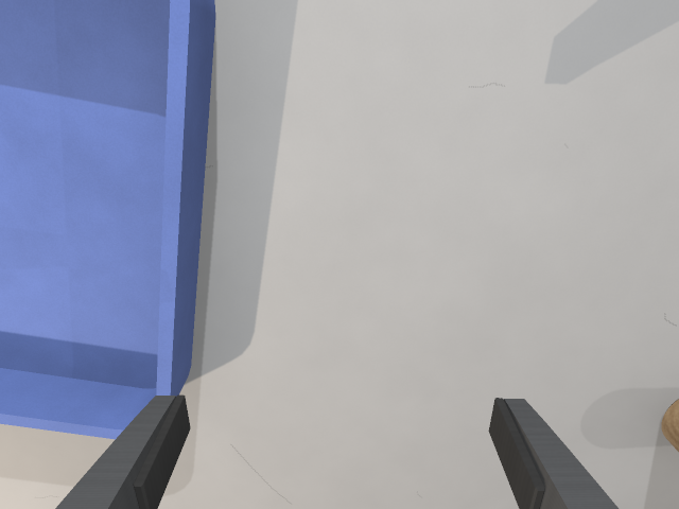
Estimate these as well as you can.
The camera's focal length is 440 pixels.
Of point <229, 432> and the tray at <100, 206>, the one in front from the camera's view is the tray at <100, 206>.
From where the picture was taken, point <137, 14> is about 185 mm away.
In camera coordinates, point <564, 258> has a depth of 231 mm.
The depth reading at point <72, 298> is 236 mm.
